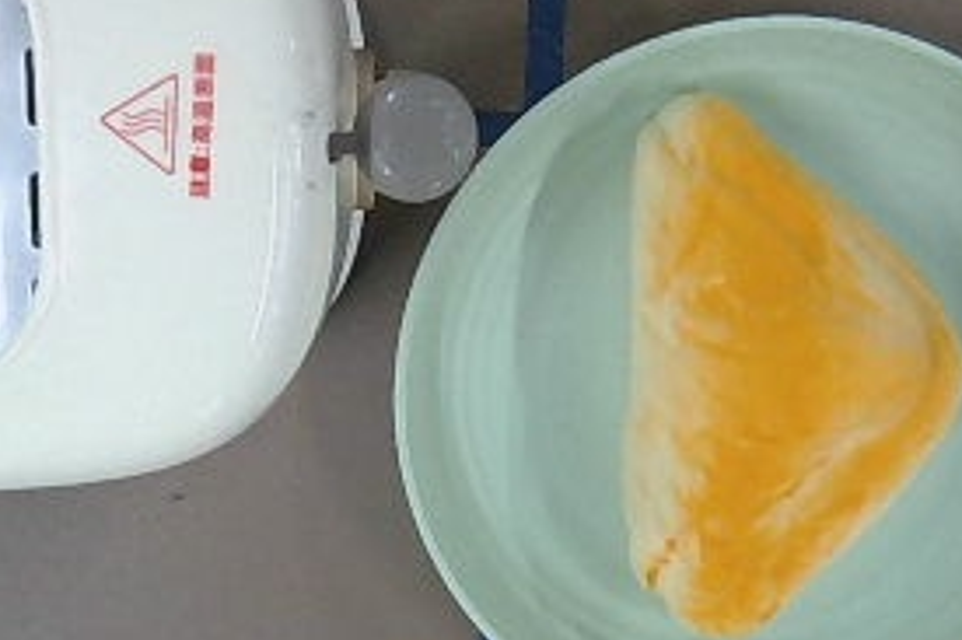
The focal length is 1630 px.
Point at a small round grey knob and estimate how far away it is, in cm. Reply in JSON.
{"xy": [418, 141], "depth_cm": 30.8}
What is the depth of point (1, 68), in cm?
28.4
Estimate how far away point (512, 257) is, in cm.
43.9
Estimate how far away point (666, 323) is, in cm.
41.0
